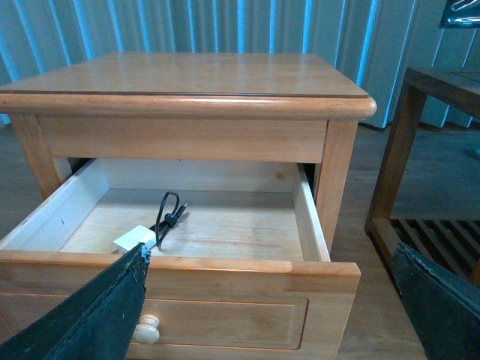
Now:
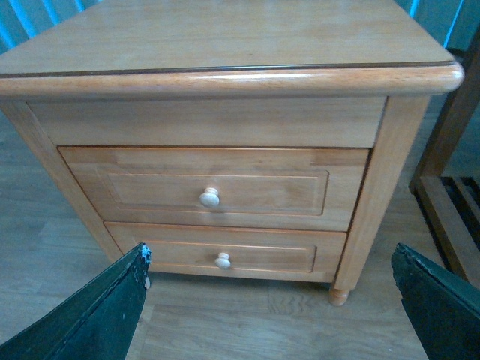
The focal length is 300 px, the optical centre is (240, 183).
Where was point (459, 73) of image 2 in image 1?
[373, 104]
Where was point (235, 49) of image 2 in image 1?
[215, 85]
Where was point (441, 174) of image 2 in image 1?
[389, 216]
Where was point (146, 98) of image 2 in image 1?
[143, 115]
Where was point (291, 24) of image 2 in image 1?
[257, 74]
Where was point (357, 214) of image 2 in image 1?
hidden
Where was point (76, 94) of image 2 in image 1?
[84, 108]
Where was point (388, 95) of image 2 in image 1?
[328, 119]
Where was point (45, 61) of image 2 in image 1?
[59, 86]
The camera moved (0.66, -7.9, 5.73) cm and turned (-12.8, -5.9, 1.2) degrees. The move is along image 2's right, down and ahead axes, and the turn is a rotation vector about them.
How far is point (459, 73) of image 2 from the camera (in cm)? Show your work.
Match in image 1: (373, 104)
Lens distortion: small
With the camera's turn undone = (373, 104) rotated by (12.8, 5.9, -1.2) degrees = (424, 16)
Parallax in y = 16 − 73 = -57 px
Pixels from centre = 16 − 183 = -167 px
Depth = (focal length × move down − pixels from centre × move ahead) / parallax = (300 × (-7.9) − (-167) × 5.73) / (-57) = (-2370 − (-956.91)) / (-57) = -1413.09 / (-57) = 24.8 cm
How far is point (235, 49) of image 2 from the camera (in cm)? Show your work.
Match in image 1: (215, 85)
Lens distortion: small
With the camera's turn undone = (215, 85) rotated by (12.8, 5.9, -1.2) degrees = (242, 4)
Parallax in y = 4 − 49 = -45 px
Pixels from centre = 4 − 183 = -179 px
Depth = (focal length × move down − pixels from centre × move ahead) / parallax = (300 × (-7.9) − (-179) × 5.73) / (-45) = (-2370 − (-1025.67)) / (-45) = -1344.33 / (-45) = 29.9 cm
